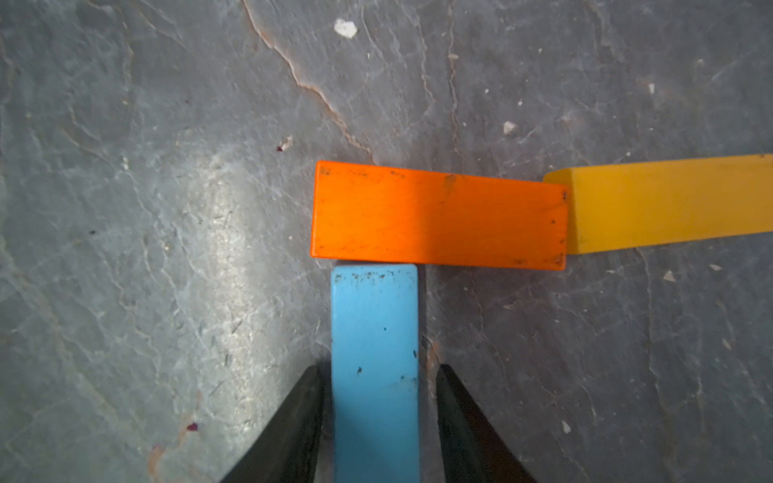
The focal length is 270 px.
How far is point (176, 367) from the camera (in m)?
0.094
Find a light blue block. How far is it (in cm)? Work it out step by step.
Position in the image: (375, 318)
Edges: (331, 372), (418, 372)
Size in the image = 418 - 331 = 87 px
Physical size ~ 2.9 cm
Depth = focal length * physical size / size in the image = 270 * 2.9 / 87 = 9.0 cm
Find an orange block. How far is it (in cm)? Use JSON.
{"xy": [439, 215], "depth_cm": 9.2}
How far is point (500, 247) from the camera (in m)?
0.094
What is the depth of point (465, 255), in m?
0.092
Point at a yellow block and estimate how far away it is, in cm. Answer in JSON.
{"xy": [670, 205], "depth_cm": 10.2}
